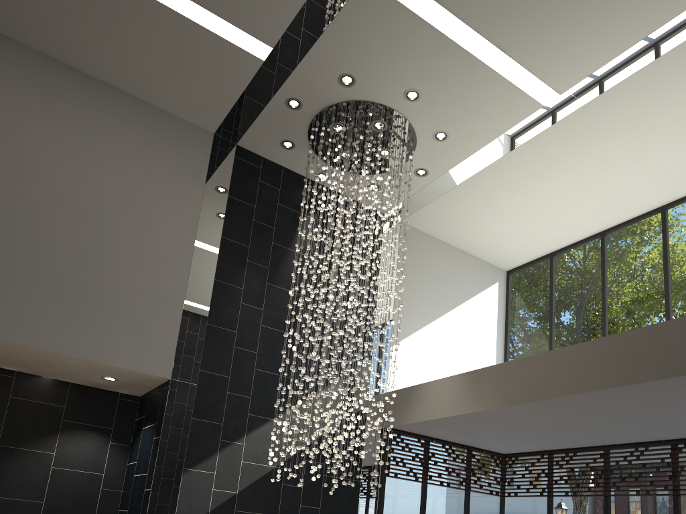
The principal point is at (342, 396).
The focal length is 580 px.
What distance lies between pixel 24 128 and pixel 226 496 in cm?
435

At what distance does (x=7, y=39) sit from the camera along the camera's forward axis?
19.4ft

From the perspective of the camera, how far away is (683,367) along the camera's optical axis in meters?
4.60

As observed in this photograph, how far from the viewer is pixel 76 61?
617cm

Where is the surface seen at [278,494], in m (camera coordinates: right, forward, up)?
(-0.76, 6.81, -1.17)

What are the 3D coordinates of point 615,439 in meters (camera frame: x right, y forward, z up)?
(3.35, 7.10, -0.54)

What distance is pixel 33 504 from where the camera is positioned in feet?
21.5

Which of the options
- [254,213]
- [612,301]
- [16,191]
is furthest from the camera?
[612,301]

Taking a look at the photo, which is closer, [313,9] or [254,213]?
[313,9]

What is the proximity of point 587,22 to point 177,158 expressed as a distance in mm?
4459

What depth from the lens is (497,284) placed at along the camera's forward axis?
9578mm

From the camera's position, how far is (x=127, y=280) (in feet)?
20.4

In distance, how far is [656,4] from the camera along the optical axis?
4911mm

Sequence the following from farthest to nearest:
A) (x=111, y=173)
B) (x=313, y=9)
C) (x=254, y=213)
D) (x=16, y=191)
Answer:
(x=254, y=213) → (x=111, y=173) → (x=16, y=191) → (x=313, y=9)

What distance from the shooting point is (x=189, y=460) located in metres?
6.30

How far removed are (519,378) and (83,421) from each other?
508 cm

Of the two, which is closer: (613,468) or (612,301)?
(613,468)

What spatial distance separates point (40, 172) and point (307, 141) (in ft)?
9.86

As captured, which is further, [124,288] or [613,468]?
[613,468]

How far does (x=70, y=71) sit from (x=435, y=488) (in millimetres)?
6704

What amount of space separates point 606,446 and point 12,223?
7289mm

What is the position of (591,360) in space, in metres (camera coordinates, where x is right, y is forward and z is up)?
(2.29, 5.33, 0.33)

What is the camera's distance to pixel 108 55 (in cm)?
604
